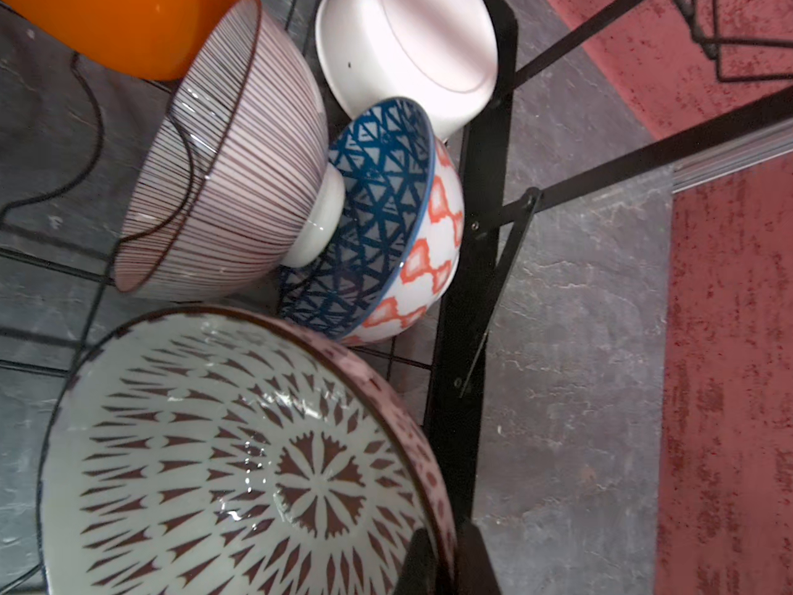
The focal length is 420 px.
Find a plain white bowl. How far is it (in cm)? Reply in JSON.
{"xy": [403, 22], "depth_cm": 21.9}
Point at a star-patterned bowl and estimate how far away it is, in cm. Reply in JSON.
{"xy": [242, 487], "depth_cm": 13.9}
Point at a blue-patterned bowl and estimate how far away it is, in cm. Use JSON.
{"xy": [406, 174], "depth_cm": 19.3}
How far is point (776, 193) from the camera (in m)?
0.564
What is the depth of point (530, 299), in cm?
38.1
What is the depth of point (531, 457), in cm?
35.7
